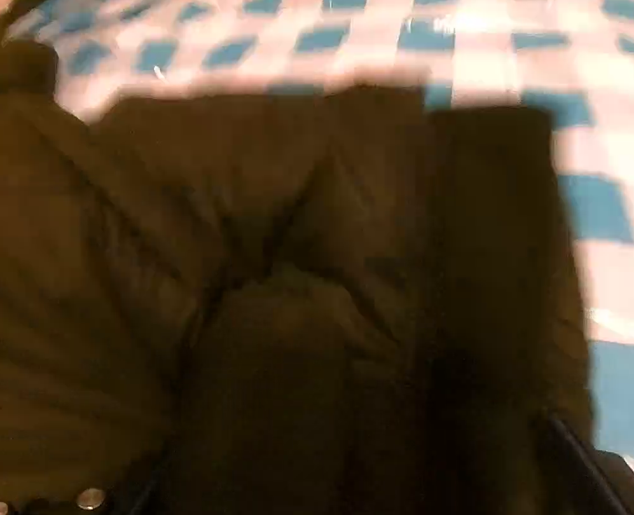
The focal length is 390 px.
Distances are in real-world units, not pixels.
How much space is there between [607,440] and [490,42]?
37.5cm

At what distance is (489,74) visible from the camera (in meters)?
0.306

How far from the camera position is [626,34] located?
11.23 inches

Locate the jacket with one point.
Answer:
[184, 262]

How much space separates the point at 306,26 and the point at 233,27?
11.1 cm

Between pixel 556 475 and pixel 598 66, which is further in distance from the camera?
pixel 598 66

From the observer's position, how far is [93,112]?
1.374 feet

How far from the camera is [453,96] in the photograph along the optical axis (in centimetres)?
30.1

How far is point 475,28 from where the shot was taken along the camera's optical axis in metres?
0.348

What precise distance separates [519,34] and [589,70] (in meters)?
0.089

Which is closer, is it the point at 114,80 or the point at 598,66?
the point at 598,66

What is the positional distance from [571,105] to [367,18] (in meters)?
0.262

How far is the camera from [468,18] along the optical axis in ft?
1.183

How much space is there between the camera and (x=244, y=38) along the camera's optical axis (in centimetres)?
44.1

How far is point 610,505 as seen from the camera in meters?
0.052

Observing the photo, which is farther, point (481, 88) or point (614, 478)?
point (481, 88)

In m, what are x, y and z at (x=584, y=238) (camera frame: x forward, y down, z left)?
(0.182, -0.015, -0.148)

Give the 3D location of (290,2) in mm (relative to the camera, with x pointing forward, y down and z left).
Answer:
(463, -358, 51)
